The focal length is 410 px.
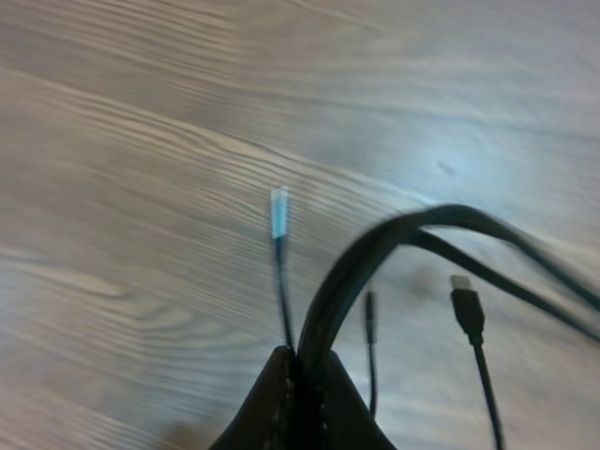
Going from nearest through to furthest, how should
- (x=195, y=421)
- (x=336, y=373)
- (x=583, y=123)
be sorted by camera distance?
(x=336, y=373) < (x=583, y=123) < (x=195, y=421)

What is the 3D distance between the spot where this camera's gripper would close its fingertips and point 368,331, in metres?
0.27

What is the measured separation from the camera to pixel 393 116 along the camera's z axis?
34.2 centimetres

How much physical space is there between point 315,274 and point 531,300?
18.3cm

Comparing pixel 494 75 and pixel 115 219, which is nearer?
pixel 494 75

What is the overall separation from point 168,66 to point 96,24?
3.11 inches

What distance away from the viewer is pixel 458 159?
337mm

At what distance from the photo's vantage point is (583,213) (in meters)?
0.33

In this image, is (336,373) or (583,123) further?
(583,123)

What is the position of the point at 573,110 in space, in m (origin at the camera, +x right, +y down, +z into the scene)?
(0.224, -0.094, 0.325)

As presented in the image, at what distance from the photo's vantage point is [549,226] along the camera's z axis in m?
0.33

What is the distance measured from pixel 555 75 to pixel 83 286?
0.45 m

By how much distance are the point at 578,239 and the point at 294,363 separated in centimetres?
33.4

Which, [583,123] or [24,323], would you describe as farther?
[24,323]

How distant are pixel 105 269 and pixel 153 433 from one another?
0.16 m

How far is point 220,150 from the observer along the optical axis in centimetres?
36.0

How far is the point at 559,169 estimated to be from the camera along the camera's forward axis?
32.8 cm

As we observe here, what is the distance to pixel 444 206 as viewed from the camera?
0.34m

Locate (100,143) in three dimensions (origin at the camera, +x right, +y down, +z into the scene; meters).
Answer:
(-0.182, -0.075, 0.374)

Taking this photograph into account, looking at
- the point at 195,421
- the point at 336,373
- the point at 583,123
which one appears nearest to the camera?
the point at 336,373

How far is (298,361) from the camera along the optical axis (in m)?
0.09

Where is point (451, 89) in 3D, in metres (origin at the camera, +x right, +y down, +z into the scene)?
(0.127, -0.114, 0.336)

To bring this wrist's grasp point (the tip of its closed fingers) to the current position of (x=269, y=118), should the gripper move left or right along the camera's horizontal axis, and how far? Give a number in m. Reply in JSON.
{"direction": "left", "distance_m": 0.028}

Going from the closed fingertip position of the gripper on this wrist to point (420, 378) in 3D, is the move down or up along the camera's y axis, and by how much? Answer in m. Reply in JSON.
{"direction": "down", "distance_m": 0.098}

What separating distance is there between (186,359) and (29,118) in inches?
10.53

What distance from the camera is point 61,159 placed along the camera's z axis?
1.242 feet

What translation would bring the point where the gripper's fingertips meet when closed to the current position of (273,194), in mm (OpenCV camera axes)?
(-25, -61, 261)
